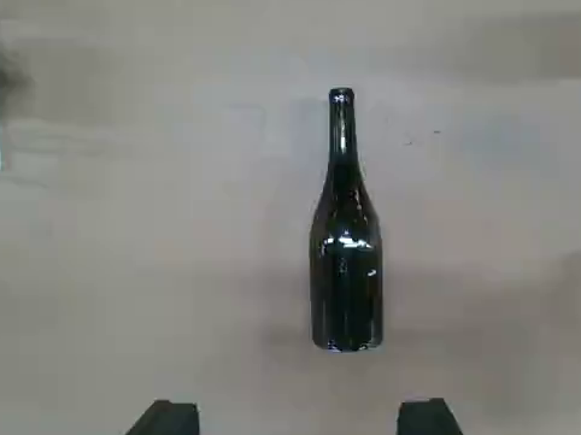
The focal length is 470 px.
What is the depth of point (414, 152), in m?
0.573
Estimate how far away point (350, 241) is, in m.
0.513
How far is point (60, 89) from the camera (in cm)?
55.0
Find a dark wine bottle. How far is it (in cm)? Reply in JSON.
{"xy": [346, 271], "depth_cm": 51.5}
